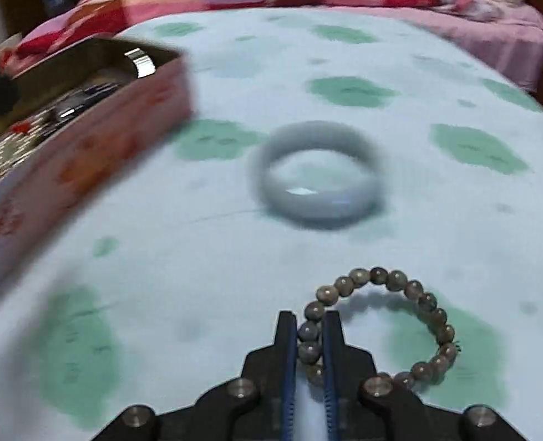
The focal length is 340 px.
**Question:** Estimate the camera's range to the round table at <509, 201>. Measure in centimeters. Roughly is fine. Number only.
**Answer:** 17

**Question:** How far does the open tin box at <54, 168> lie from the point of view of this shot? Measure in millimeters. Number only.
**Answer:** 158

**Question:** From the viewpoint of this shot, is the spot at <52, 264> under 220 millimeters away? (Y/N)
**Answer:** Y.

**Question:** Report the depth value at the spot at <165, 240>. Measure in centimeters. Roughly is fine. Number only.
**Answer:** 17

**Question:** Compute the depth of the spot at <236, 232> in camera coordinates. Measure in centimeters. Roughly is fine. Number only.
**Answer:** 17

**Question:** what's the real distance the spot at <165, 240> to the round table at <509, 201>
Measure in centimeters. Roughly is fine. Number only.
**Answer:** 20

